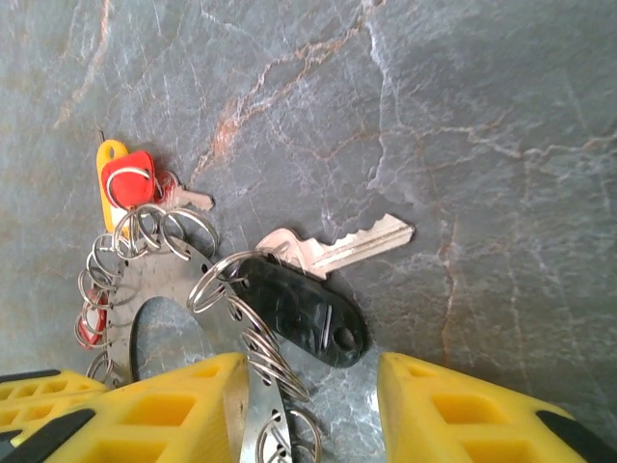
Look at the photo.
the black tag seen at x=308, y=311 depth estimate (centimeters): 10
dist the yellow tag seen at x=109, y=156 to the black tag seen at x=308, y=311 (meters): 0.14
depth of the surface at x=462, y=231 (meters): 0.08
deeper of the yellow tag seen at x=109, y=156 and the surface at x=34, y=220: surface at x=34, y=220
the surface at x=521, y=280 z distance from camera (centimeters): 7
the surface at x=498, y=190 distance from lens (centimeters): 7
